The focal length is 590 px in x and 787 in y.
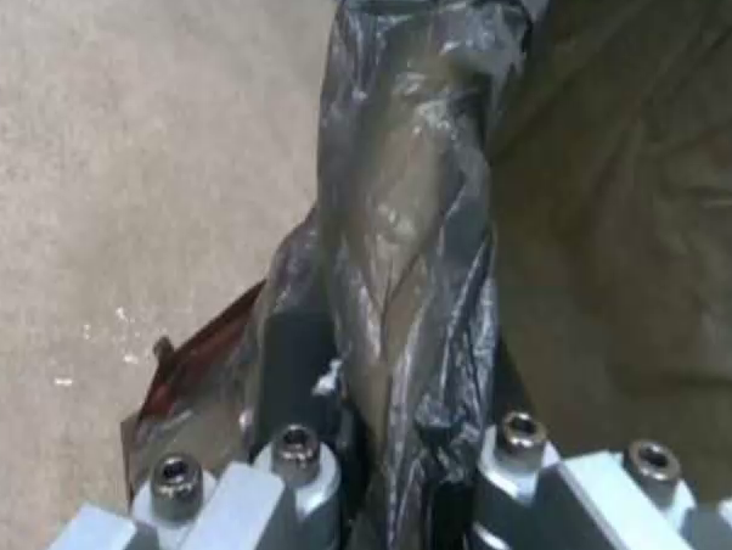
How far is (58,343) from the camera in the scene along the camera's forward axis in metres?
0.429

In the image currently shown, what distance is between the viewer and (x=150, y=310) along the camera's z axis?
0.483 metres

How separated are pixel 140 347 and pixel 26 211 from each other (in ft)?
0.415

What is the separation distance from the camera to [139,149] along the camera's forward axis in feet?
1.793

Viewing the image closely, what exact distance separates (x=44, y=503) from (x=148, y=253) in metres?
0.184

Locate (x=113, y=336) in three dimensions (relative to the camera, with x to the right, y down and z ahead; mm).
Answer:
(-202, 37, 456)

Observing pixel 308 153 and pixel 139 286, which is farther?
pixel 308 153

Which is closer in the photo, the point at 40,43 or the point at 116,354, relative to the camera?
the point at 116,354

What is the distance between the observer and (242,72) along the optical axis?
2.177ft

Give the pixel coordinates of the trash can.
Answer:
(680, 161)

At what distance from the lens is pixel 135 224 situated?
50.9cm

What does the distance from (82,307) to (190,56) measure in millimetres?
269

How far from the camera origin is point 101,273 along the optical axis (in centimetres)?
47.2

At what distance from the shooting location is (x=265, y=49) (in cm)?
69.9

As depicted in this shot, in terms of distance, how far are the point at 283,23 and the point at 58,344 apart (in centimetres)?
43.3

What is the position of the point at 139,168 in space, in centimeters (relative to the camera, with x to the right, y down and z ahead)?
(-21.1, -7.4, 53.7)

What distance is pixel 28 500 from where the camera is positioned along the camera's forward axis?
0.375 metres
